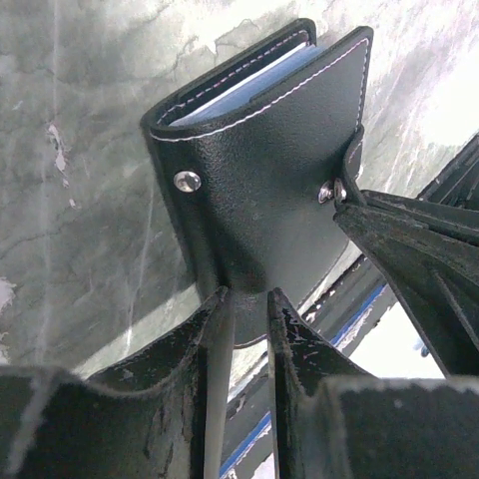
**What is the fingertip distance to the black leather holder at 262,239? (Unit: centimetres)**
2 cm

